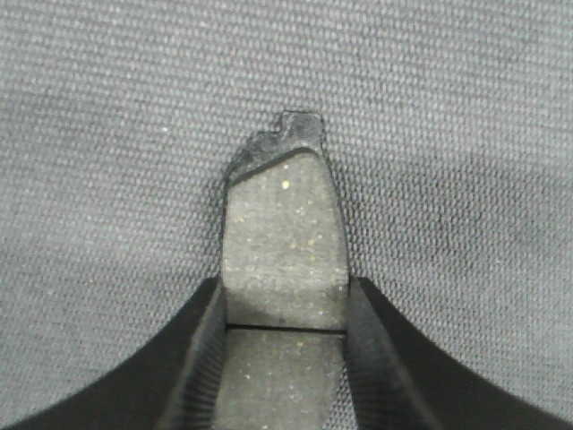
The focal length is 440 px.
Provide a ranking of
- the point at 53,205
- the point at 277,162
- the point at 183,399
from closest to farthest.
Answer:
the point at 183,399 → the point at 277,162 → the point at 53,205

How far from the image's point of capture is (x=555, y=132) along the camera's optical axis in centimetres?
12.6

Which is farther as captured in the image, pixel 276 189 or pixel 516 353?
pixel 516 353

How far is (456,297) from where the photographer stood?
0.140m

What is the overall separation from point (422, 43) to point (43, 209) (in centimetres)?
11.5

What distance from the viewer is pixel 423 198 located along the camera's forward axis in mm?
131

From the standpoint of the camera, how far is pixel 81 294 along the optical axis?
0.136 m

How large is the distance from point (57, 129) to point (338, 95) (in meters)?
0.077

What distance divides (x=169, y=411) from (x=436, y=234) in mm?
96

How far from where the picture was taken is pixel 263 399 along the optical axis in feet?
0.392

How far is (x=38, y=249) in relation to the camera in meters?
0.132

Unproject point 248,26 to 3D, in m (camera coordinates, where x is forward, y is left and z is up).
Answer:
(0.116, 0.010, 0.046)

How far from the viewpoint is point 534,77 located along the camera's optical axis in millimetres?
122

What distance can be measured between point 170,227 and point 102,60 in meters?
0.049

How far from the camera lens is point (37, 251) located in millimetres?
132

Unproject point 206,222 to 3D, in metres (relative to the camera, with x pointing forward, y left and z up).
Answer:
(0.131, 0.023, -0.006)

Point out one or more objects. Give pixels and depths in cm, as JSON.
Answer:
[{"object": "conveyor", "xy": [106, 134], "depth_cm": 12.3}]

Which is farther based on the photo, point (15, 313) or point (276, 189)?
point (15, 313)
